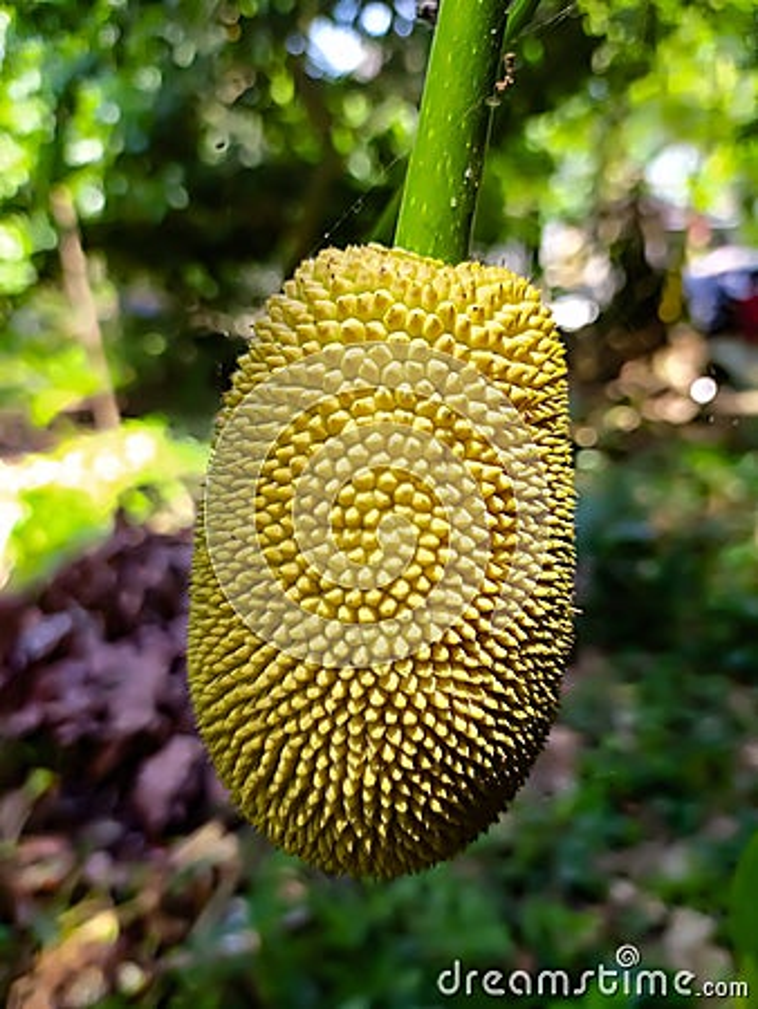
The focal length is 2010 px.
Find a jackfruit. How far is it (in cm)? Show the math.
Position in the image: (386, 559)
Opposite edges: (355, 873), (413, 254)
Size in pixels = sqrt((413 - 355)^2 + (873 - 254)^2) = 622 px
Actual size: about 14.5 cm
Depth = focal length * actual size / size in pixels = 2010 * 14.5 / 622 = 46.9 cm
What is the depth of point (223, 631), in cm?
47.3
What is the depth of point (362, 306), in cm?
46.7
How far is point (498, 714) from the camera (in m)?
0.470
